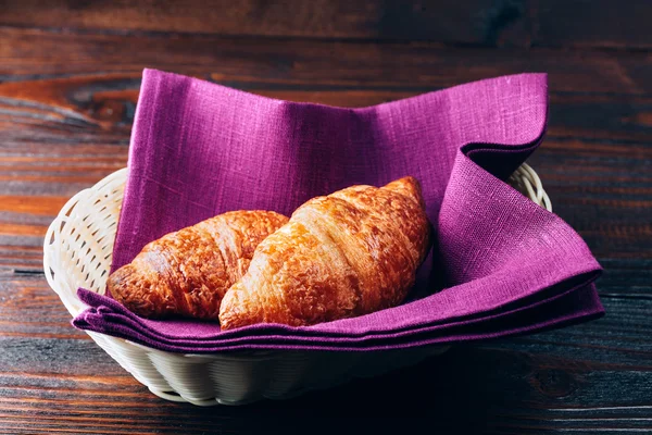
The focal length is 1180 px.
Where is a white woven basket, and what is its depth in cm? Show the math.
Location: (204, 373)
Edge pixels: (48, 277), (439, 351)
Apparent size = √((439 − 48)² + (351 − 277)²) = 398 px
Physical size ≈ 21.0 cm
Depth = focal length × physical size ÷ apparent size = 1180 × 21.0 ÷ 398 = 62.3 cm
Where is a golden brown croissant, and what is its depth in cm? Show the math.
Location: (335, 258)
Edge pixels: (220, 319), (424, 212)
Apparent size = √((424 − 220)² + (319 − 212)²) = 230 px
Physical size ≈ 12.1 cm
Depth = focal length × physical size ÷ apparent size = 1180 × 12.1 ÷ 230 = 62.1 cm
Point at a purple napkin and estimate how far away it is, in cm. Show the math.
Location: (342, 152)
Edge pixels: (129, 178), (577, 235)
Apparent size = √((577 − 129)² + (235 − 178)²) = 452 px
Physical size ≈ 26.7 cm
Depth = focal length × physical size ÷ apparent size = 1180 × 26.7 ÷ 452 = 69.7 cm
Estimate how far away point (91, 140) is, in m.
0.822
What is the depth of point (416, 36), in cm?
92.8
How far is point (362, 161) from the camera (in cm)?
73.0
